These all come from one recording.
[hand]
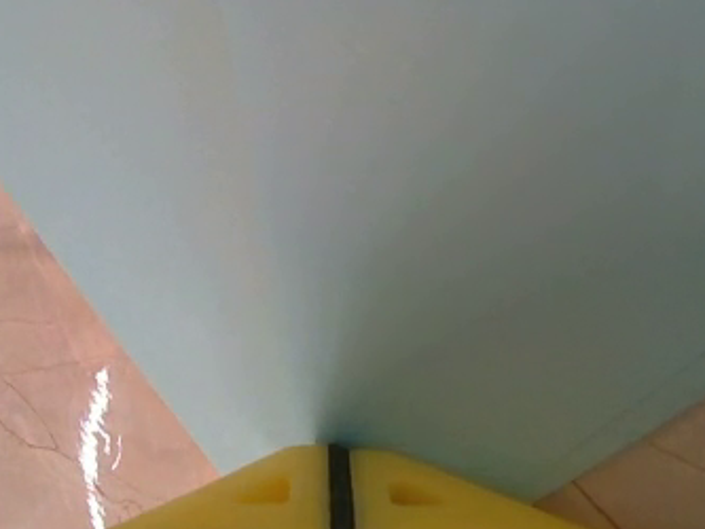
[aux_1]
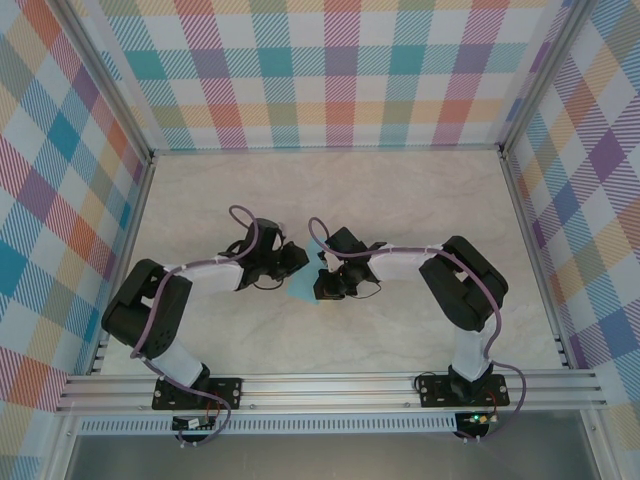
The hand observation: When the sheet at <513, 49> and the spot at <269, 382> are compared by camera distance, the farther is the spot at <269, 382>.
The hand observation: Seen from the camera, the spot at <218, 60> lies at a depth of 8.5 centimeters.
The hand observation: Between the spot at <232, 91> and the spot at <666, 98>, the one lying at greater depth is the spot at <232, 91>.
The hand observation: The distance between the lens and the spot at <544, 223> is 7.0 centimeters.
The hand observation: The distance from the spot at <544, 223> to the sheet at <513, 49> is 1.5 centimeters.
